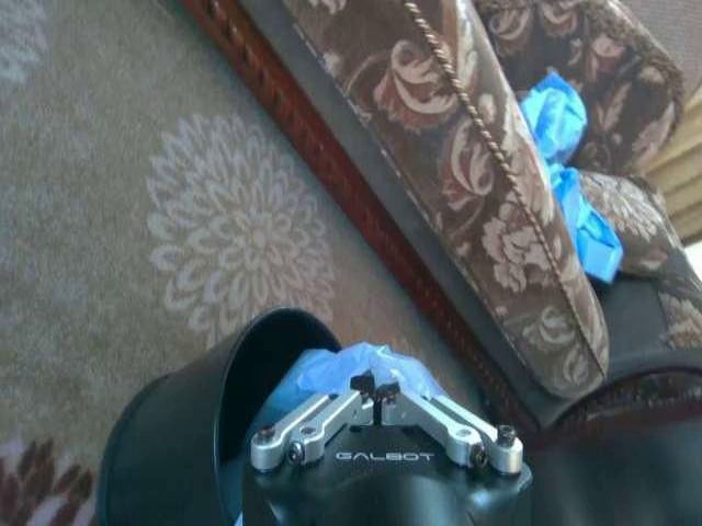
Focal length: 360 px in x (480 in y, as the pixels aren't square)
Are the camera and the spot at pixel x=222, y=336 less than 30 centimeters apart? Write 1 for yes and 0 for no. 0
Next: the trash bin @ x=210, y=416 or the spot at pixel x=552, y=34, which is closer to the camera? the trash bin @ x=210, y=416
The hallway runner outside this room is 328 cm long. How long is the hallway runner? The hallway runner is 328 cm long.
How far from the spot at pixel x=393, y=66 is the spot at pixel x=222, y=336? about 45.5 centimeters
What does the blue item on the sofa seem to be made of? Thin plastic
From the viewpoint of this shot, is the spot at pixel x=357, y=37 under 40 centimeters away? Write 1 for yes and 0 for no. 0
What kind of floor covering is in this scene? The floor is covered by a carpet with a large flower pattern.
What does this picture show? A robot gripper holds thin blue plastic at the mouth of a dark bin, beside a floral sofa with more blue plastic lying on it.
